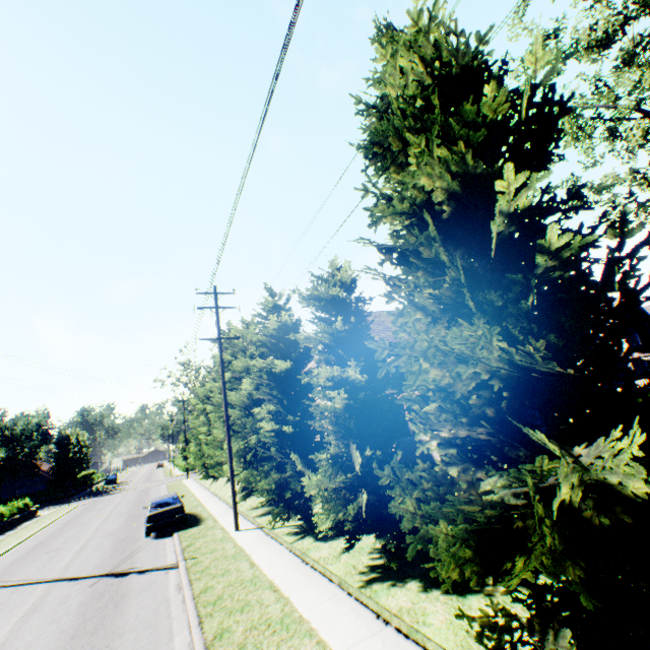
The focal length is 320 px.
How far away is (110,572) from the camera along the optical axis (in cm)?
1241

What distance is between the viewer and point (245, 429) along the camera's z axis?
62.5 feet

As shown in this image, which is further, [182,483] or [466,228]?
[182,483]

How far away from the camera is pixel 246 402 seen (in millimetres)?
18766

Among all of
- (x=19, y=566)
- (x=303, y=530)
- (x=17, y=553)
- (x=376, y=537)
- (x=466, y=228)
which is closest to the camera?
(x=466, y=228)

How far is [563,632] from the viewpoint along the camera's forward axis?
3520 millimetres

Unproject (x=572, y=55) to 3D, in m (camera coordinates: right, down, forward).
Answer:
(3.72, -4.05, 4.88)

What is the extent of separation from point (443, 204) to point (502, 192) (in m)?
0.91

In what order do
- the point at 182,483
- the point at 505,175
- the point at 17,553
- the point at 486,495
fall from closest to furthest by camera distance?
the point at 505,175 → the point at 486,495 → the point at 17,553 → the point at 182,483

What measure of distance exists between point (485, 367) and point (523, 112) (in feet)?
13.1

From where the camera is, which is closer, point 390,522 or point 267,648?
point 267,648

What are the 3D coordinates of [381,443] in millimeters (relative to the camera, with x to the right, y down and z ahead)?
(1669, 3504, 9625)

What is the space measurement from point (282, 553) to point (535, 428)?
9.48 metres

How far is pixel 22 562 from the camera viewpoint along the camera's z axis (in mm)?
16406

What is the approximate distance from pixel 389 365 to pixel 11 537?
32.7 metres

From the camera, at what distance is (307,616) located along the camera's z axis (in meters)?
6.93

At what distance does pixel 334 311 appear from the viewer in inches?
417

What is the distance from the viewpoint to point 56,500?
1864 inches

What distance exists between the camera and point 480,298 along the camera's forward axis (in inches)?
182

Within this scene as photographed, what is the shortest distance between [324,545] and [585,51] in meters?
24.0

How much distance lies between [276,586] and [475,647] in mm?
5157

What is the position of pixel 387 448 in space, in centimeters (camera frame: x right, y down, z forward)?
(171, 337, 888)

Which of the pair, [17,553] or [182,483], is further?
[182,483]
